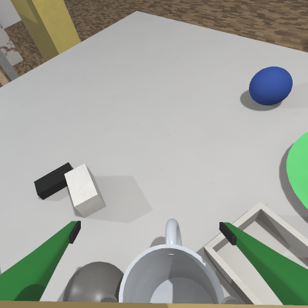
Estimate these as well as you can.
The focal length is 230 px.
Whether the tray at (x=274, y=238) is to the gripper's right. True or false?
true

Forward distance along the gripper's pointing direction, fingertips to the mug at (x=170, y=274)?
8.1 centimetres

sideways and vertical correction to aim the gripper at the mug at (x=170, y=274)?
right by 2.7 centimetres, down by 8.8 centimetres

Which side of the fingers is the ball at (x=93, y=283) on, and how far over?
left by 4.5 centimetres

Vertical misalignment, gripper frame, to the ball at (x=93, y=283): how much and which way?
down by 7.6 centimetres

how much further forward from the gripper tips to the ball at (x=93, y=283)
4.9 centimetres

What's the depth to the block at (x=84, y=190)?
31.6 centimetres

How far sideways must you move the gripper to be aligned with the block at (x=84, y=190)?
left by 7.7 centimetres

